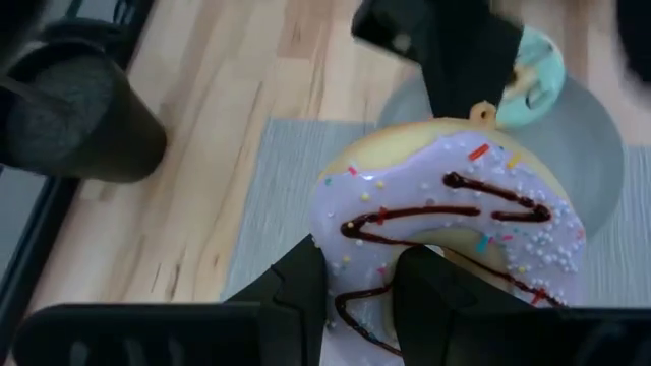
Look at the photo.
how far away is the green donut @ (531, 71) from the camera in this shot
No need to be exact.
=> Close to 26 cm.
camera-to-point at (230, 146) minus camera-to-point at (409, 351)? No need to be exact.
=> 26 cm behind.
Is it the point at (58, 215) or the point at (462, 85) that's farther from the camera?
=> I think the point at (58, 215).
